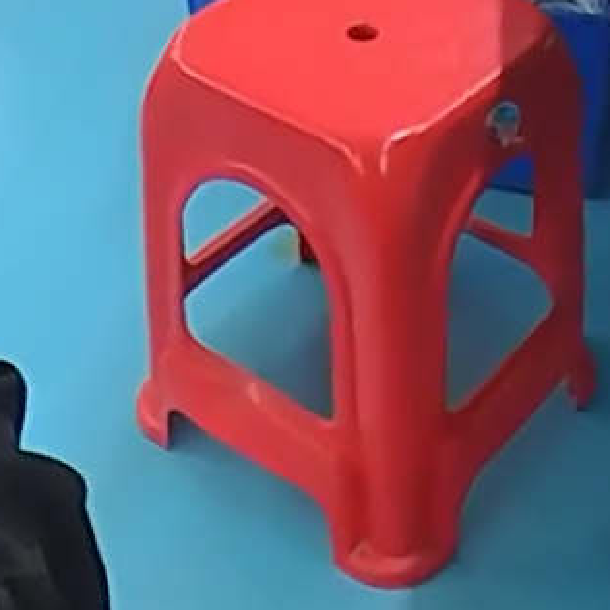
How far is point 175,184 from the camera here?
1.155 m

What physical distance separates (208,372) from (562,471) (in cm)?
41.5

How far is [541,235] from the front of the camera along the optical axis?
1.364 metres

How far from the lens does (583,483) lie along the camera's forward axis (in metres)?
1.327

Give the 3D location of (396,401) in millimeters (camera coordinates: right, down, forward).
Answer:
(83, 88, 1102)

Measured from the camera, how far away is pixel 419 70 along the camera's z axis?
41.06 inches

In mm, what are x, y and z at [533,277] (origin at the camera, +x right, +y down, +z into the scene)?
(267, -32, 1401)

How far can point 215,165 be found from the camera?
1097mm

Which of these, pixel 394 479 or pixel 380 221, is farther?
pixel 394 479

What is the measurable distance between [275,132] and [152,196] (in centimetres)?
21.0

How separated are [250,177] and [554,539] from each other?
0.540 m

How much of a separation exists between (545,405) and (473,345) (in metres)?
0.125

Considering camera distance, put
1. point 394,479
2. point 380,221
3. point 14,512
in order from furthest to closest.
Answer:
1. point 394,479
2. point 380,221
3. point 14,512

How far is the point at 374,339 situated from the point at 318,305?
19.29 inches

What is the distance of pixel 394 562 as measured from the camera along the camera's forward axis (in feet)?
4.009

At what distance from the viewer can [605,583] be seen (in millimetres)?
1265

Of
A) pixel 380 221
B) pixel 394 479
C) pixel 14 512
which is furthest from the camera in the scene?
pixel 394 479

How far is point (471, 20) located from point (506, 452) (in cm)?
52.0

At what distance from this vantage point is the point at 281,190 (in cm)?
103.9

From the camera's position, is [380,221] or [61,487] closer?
[61,487]

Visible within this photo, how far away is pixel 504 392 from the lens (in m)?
1.401

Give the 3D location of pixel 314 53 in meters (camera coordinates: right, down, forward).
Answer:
(0.009, -0.227, 1.080)
